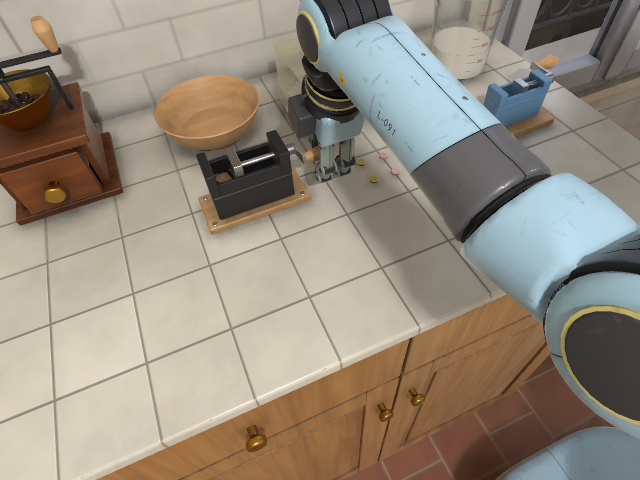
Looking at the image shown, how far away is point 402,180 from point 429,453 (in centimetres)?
94.1

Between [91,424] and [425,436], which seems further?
[425,436]

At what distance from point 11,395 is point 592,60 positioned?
1.46m

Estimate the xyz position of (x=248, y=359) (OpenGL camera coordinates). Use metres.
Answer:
(-0.080, -0.134, -0.486)

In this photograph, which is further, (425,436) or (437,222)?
(425,436)

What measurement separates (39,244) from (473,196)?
59.3 centimetres

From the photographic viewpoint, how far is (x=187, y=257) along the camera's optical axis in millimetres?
577

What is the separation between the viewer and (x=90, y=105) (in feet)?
2.45

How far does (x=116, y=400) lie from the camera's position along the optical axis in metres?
0.47

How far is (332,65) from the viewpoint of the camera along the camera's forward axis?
34.7 centimetres

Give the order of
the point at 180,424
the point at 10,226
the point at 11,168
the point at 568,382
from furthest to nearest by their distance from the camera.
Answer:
the point at 10,226, the point at 11,168, the point at 180,424, the point at 568,382

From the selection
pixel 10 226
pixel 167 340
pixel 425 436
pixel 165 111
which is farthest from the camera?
pixel 425 436

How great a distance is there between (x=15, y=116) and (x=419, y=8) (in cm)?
73.9

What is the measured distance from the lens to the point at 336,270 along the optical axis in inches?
21.76

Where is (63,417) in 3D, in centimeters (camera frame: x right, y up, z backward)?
(-27.1, -18.8, -45.7)

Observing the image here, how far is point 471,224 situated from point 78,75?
0.70 meters

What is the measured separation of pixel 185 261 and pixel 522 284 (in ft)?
1.45

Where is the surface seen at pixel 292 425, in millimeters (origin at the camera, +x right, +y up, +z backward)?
(-38, -257, -600)

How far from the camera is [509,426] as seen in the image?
4.184ft

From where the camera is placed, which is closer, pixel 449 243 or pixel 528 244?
pixel 528 244

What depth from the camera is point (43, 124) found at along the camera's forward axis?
1.936ft

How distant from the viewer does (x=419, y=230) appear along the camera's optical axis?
1.920 ft

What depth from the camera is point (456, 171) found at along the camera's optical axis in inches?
10.76
